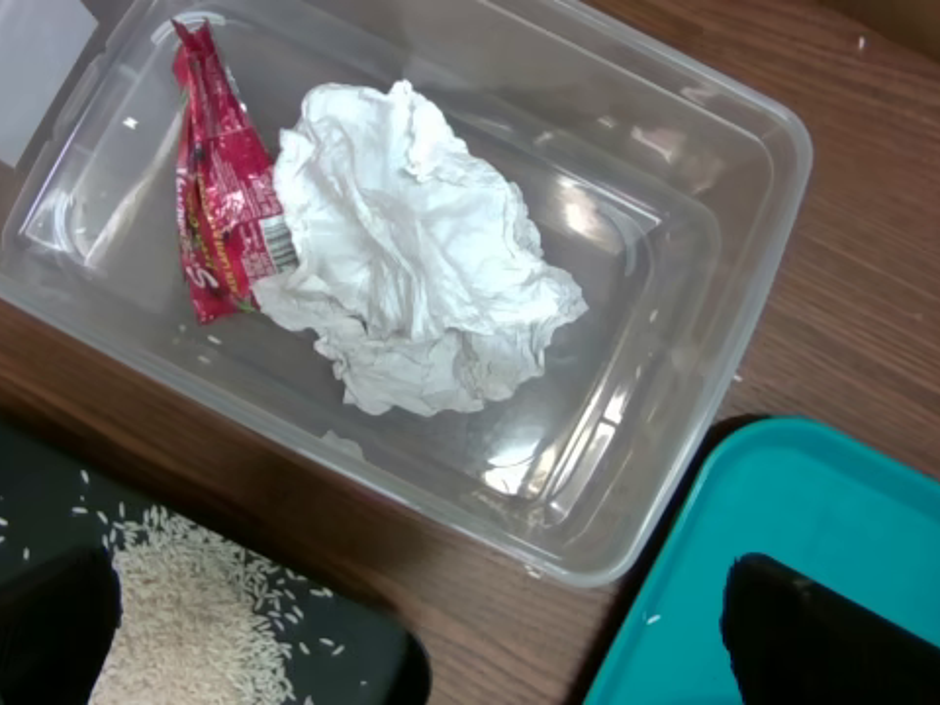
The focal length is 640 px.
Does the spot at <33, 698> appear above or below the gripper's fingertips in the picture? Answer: below
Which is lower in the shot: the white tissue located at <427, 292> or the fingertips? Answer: the fingertips
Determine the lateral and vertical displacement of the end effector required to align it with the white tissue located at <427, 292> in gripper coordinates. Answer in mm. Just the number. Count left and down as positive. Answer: -2, 29
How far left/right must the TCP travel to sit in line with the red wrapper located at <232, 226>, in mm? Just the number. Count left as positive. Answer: 89
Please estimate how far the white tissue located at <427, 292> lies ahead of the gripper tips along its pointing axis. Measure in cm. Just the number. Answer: 20.0
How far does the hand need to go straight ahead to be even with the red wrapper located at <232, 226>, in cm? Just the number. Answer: 22.2
